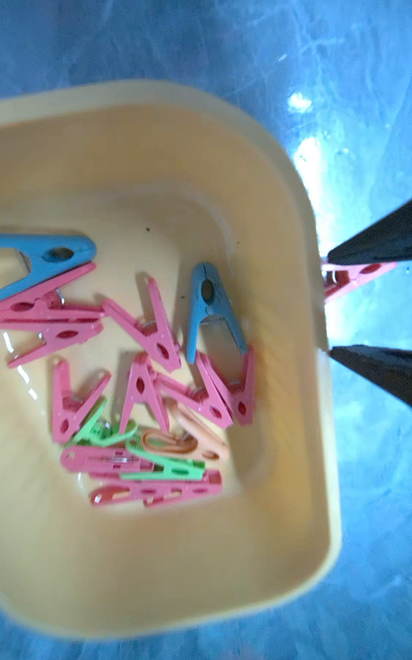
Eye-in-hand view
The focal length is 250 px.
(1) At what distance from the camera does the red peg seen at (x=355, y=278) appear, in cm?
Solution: 13.6 cm.
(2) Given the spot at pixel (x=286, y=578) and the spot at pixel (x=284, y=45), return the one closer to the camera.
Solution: The spot at pixel (x=284, y=45).
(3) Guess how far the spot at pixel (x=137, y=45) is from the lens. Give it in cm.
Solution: 10.2 cm.
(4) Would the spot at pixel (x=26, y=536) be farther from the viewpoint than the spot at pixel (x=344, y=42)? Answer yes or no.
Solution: Yes.
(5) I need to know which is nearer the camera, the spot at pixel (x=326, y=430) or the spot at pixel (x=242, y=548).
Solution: The spot at pixel (x=326, y=430).
